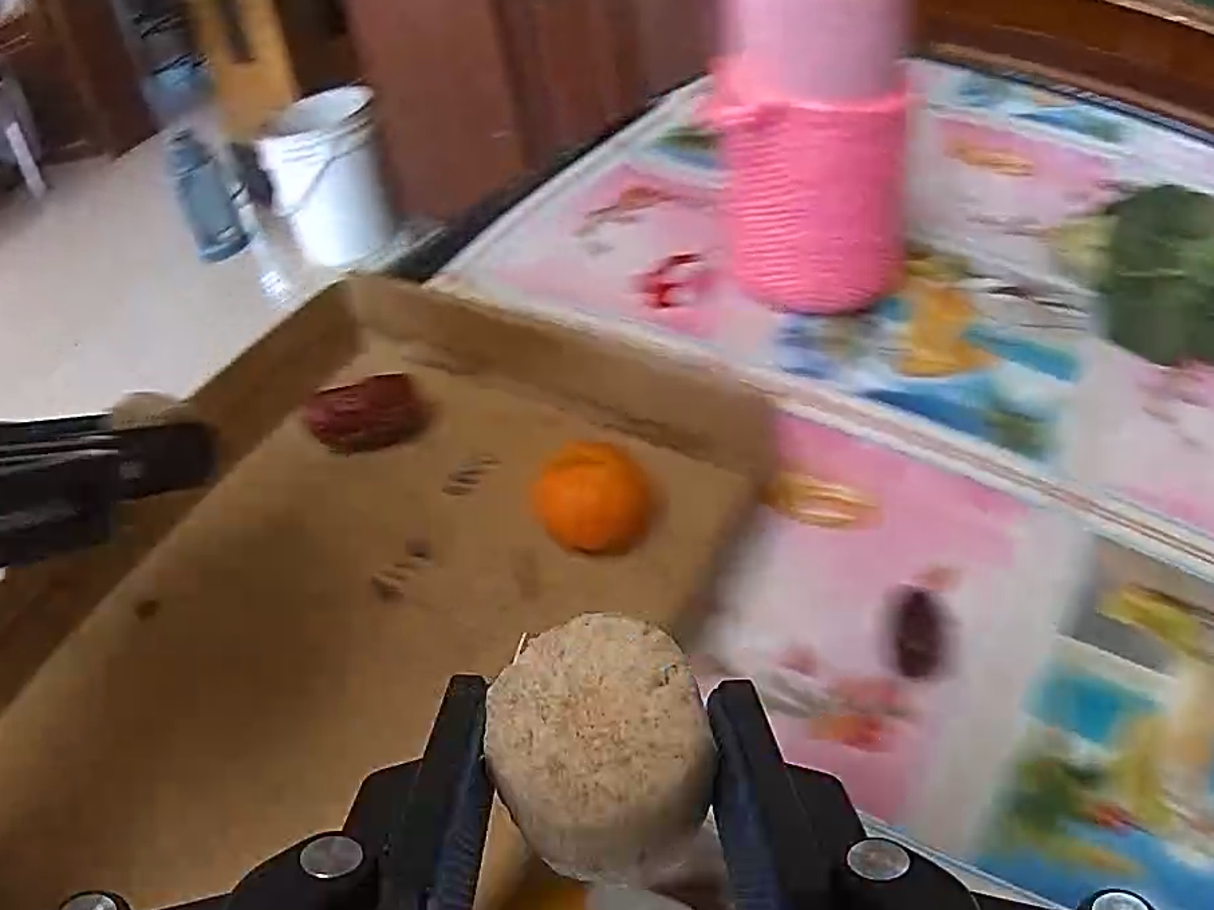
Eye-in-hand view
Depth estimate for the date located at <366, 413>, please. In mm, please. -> 300
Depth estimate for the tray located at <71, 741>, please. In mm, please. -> 233
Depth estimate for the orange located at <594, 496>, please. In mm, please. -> 251
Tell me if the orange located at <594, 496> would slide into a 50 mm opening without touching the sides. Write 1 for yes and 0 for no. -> 1
